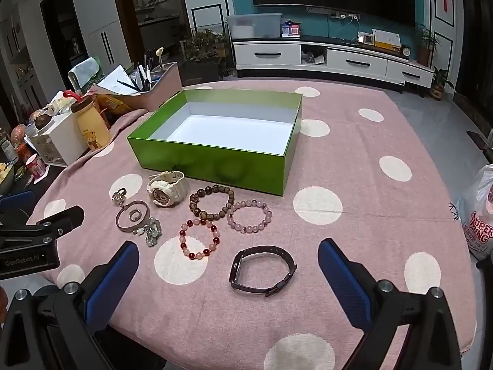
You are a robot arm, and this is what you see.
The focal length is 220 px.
### If every pixel's x were replaced by width minus x, which side would the watch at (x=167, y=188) land on, right or left?
right

### If the watch were moved to exactly where the yellow bottle at (x=93, y=129) is, would it look bigger in the photo?
no

### Measuring horizontal pixel position from the image's left edge, is the yellow bottle at (x=93, y=129) nearer to that edge than the watch?
yes

### Viewed in portrait after an anticlockwise quarter-turn, does the yellow bottle at (x=93, y=129) lie toward the bottom or top?
bottom

